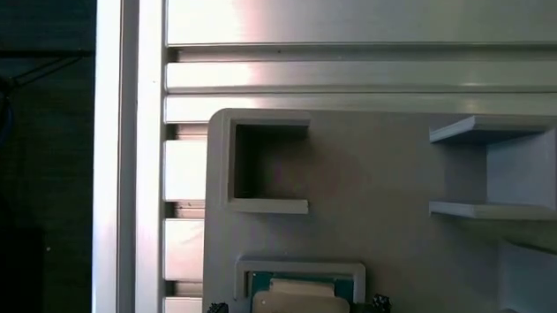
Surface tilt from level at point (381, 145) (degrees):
1
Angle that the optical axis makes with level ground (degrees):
86
